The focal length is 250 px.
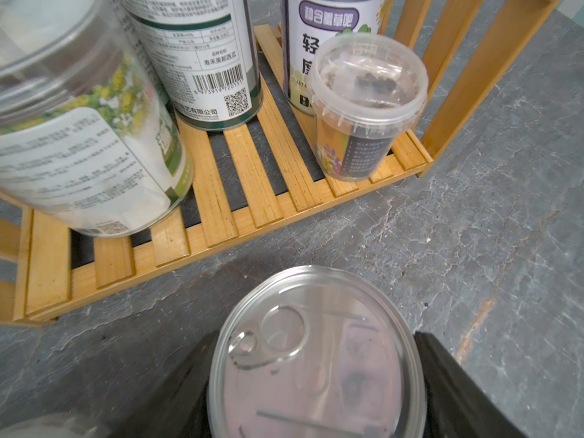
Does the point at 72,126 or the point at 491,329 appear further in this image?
the point at 491,329

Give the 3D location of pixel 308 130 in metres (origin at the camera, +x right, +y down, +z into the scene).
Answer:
(0.015, -0.070, 0.203)

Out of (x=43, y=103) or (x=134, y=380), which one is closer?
(x=43, y=103)

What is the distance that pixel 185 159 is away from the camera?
0.168 metres

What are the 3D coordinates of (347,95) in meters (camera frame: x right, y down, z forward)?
(0.031, -0.064, 0.131)

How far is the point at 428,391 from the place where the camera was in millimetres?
72

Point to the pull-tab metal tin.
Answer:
(315,341)

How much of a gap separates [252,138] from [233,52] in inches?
2.62

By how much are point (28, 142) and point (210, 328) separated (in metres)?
0.119

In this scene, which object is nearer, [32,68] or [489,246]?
[32,68]

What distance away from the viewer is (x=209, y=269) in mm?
176

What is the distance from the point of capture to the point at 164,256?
0.158 metres

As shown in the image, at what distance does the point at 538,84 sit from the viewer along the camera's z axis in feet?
0.858

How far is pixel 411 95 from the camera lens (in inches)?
5.13

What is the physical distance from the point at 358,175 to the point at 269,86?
0.131 meters

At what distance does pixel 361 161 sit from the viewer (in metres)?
0.154

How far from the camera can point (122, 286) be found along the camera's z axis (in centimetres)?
15.8

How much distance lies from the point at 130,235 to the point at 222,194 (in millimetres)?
61
